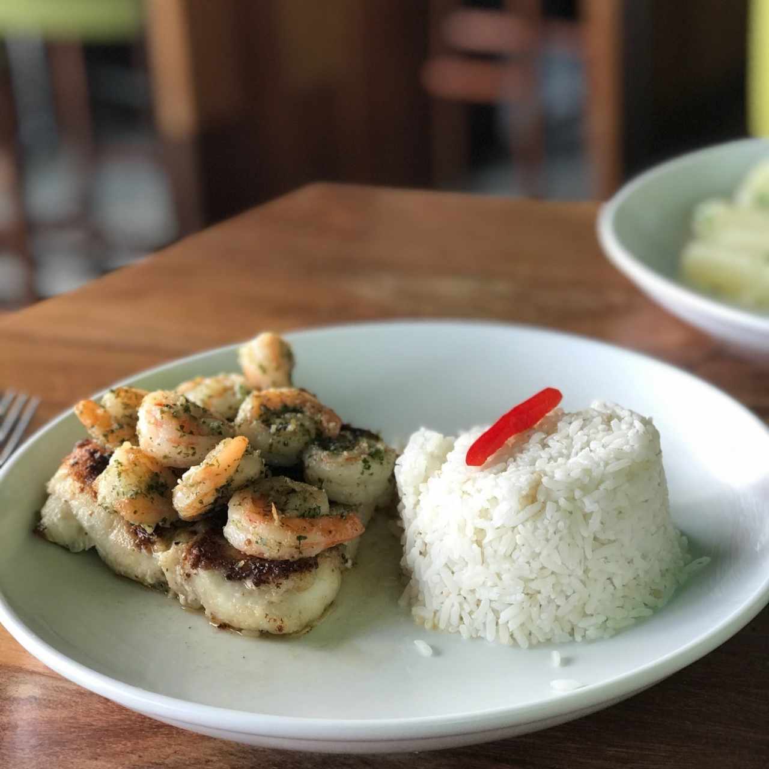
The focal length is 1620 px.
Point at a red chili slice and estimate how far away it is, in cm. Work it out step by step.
Location: (513, 425)
Opposite edges: (465, 461), (559, 390)
Size in pixels = √((559 - 465)² + (461 - 390)²) = 118 px
Real size ≈ 4.1 cm
Distance = focal length · real size / size in pixels = 1620 · 4.1 / 118 = 56.3 cm
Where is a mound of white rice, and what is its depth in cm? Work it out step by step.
Location: (541, 529)
Opposite edges: (404, 548), (667, 513)
Size in pixels = √((667 - 404)² + (548 - 513)²) = 265 px
Real size ≈ 8.9 cm
Distance = focal length · real size / size in pixels = 1620 · 8.9 / 265 = 54.4 cm
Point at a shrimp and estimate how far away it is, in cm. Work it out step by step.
Location: (288, 522)
Opposite edges: (227, 516), (363, 527)
Size in pixels = √((363 - 227)² + (527 - 516)²) = 136 px
Real size ≈ 4.5 cm
Distance = focal length · real size / size in pixels = 1620 · 4.5 / 136 = 53.6 cm
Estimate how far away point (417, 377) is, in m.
0.699
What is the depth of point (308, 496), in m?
0.551
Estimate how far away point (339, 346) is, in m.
0.705
